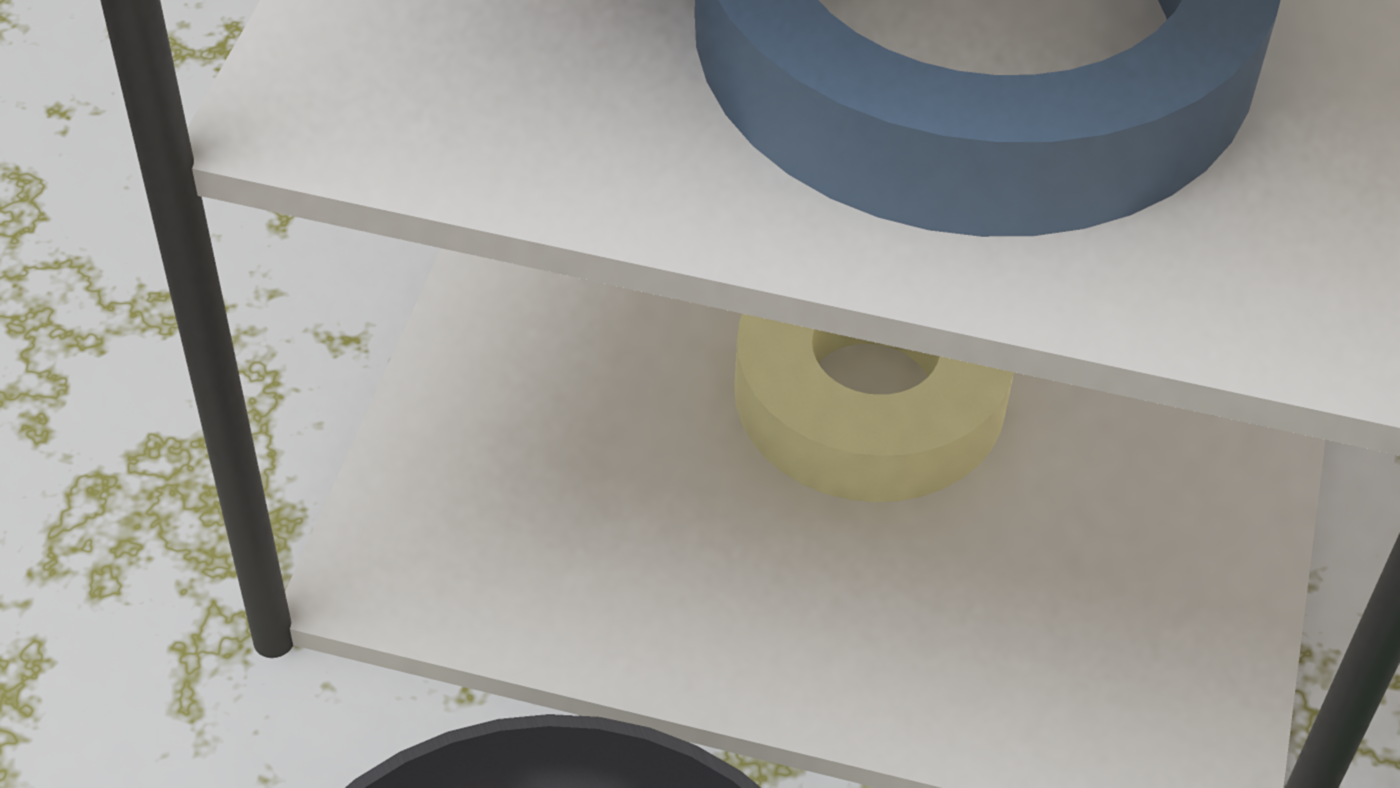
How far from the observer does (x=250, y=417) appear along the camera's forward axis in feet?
1.935

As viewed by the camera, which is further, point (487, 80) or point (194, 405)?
point (194, 405)

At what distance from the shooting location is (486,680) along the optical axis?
0.537 m

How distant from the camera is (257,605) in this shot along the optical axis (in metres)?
0.528

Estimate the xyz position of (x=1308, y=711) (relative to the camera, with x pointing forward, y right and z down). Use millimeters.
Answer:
(543, 143, 74)

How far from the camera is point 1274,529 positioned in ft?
1.859

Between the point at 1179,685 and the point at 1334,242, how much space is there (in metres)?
0.154

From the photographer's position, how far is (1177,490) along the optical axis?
0.573 metres

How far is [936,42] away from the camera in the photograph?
44.7cm

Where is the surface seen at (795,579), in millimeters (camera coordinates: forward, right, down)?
(554, 23, 44)

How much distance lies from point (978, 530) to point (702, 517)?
6.7cm

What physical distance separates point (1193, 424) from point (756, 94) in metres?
0.213

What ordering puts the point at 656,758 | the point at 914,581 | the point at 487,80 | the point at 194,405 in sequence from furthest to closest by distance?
the point at 194,405
the point at 914,581
the point at 656,758
the point at 487,80

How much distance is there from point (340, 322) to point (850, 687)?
6.80 inches

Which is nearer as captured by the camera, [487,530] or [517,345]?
[487,530]

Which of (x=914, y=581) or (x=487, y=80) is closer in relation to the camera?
(x=487, y=80)

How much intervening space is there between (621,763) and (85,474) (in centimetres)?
16.8

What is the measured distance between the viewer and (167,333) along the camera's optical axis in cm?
60.6

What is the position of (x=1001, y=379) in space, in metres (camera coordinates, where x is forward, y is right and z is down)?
(0.569, 0.074, -0.004)

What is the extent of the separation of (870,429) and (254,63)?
0.188 metres

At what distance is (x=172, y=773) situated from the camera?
0.526m

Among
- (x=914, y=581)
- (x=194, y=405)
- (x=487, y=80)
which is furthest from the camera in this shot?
(x=194, y=405)

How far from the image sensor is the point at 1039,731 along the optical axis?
0.530 m
